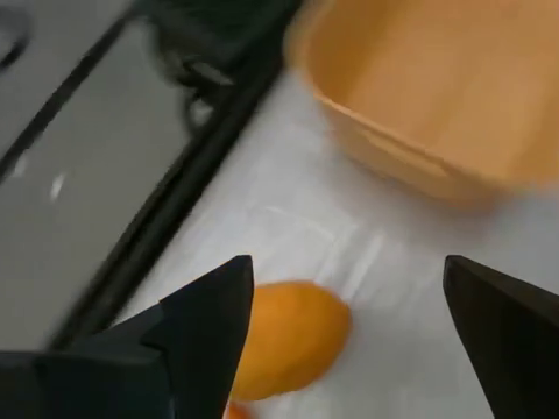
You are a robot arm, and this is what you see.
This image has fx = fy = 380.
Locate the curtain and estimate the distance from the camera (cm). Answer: no curtain in this image
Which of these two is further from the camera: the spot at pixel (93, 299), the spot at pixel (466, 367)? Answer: the spot at pixel (93, 299)
